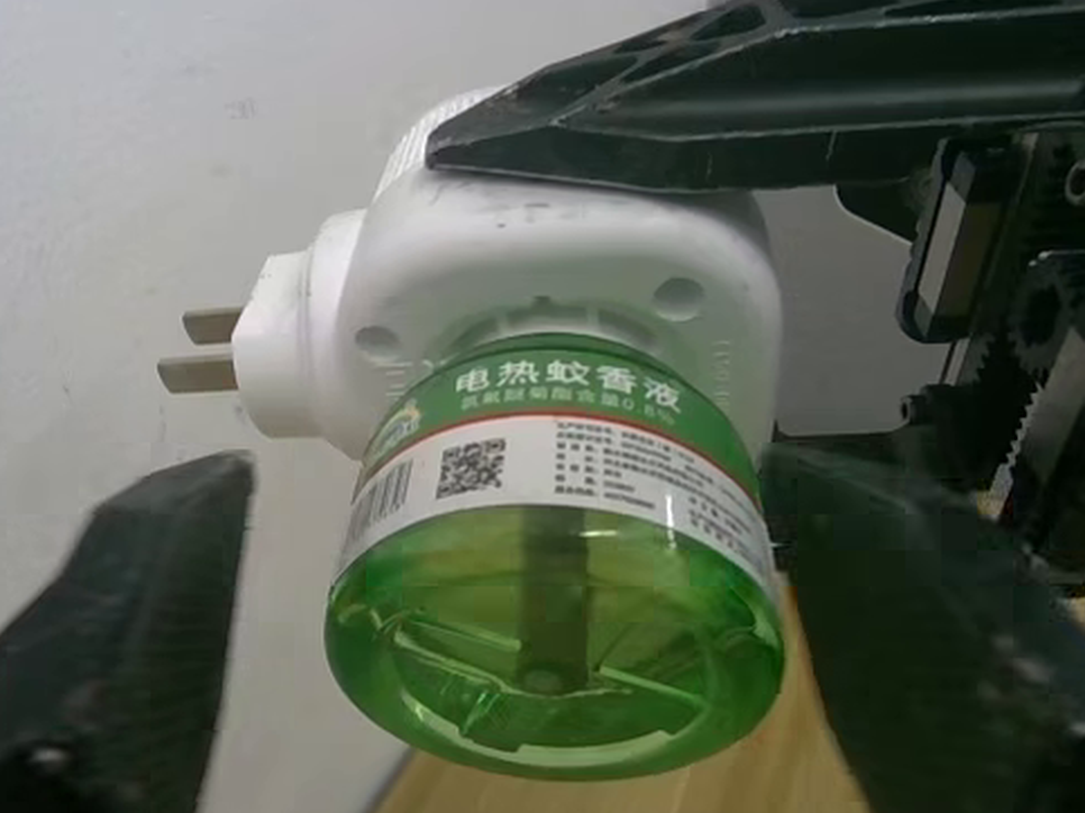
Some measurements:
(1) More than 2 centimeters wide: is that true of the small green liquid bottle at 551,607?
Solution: yes
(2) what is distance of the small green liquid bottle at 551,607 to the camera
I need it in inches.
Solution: 2.9 inches
